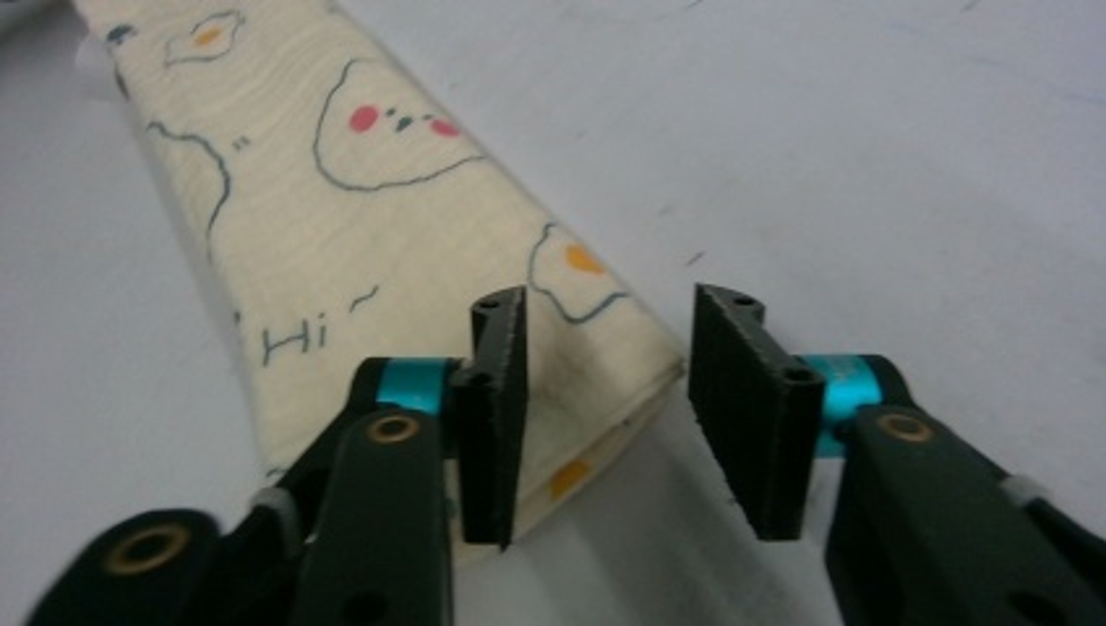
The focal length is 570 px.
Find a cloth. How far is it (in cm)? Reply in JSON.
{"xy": [363, 223], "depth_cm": 12.5}
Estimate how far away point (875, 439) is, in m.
0.063
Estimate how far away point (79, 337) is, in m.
0.175
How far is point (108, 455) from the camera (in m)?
0.150
